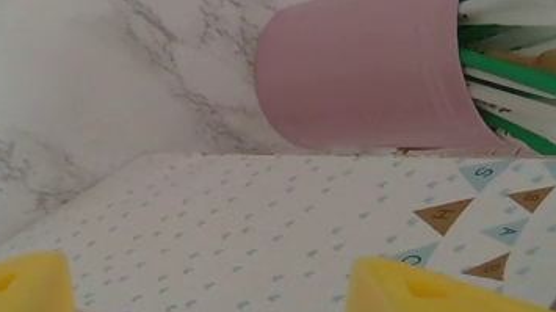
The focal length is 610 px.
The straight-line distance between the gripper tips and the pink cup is 26.6 centimetres.
